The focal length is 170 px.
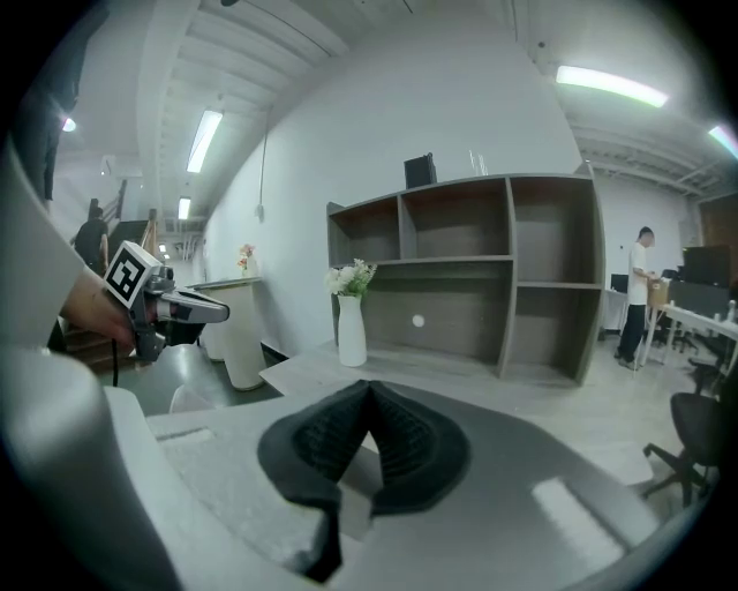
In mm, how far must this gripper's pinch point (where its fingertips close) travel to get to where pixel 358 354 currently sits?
480

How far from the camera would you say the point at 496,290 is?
1.661 ft

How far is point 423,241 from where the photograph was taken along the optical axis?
23.73 inches

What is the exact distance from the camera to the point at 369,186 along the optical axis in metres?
0.719

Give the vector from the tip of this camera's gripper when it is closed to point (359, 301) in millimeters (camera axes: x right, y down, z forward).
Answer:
(-31, -33, 450)

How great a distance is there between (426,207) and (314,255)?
2.226ft

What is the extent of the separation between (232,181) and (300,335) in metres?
2.396

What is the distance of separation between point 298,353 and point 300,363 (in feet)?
2.411

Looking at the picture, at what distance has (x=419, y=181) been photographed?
48.6 cm

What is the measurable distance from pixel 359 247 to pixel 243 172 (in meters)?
2.050

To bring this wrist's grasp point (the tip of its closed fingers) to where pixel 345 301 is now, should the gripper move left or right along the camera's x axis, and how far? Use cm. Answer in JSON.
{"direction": "left", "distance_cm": 7.4}

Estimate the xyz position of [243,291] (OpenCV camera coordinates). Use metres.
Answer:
(-0.836, -0.027, 0.995)

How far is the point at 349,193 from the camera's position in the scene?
2.570ft

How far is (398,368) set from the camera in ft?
1.766

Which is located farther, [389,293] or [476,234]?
[389,293]

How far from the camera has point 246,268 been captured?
135.2 centimetres

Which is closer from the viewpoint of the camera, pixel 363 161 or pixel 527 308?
pixel 527 308

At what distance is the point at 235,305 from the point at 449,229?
4.075 feet

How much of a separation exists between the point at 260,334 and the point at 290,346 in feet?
1.854

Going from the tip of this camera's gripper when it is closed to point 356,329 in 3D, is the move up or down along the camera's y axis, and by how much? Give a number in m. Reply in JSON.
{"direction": "down", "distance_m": 0.058}

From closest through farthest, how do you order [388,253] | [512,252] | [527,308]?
[512,252] → [527,308] → [388,253]

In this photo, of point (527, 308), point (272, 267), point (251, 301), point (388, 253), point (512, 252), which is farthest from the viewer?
point (272, 267)

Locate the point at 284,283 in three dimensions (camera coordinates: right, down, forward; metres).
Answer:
(-0.638, -0.090, 1.199)

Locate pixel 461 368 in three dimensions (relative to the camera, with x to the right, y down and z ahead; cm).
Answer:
(29.3, 23.6, 49.8)

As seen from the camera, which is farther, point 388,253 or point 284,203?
point 284,203

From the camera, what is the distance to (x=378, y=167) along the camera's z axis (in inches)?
26.75

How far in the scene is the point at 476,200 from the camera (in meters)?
0.481
